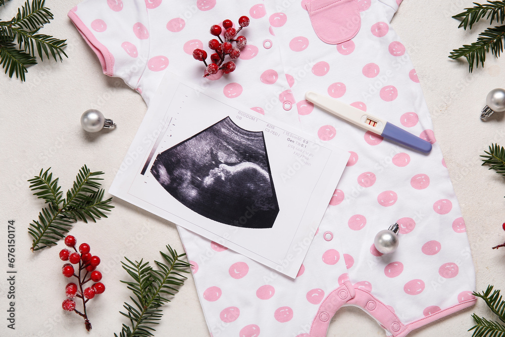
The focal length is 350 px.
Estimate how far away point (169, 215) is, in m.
0.370
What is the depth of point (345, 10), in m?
0.369
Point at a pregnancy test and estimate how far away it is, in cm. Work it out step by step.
Pixel: (368, 122)
Opposite edges: (305, 93), (430, 149)
Apparent size = √((430 − 305)² + (149 − 93)²) = 137 px
Actual size ≈ 14.1 cm
Distance = focal length × actual size ÷ apparent size = 350 × 14.1 ÷ 137 = 36.0 cm
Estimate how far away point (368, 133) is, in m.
0.371
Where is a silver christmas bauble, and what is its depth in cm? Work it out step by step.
Pixel: (95, 121)
Opposite edges: (81, 118), (115, 125)
Apparent size = √((115 − 81)² + (125 − 118)²) = 35 px
Actual size ≈ 3.6 cm
Distance = focal length × actual size ÷ apparent size = 350 × 3.6 ÷ 35 = 36.0 cm
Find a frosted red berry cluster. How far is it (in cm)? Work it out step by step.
Pixel: (81, 275)
Opposite edges: (74, 237), (88, 330)
Apparent size = √((88 − 74)² + (330 − 237)²) = 94 px
Actual size ≈ 9.5 cm
Distance = focal length × actual size ÷ apparent size = 350 × 9.5 ÷ 94 = 35.4 cm
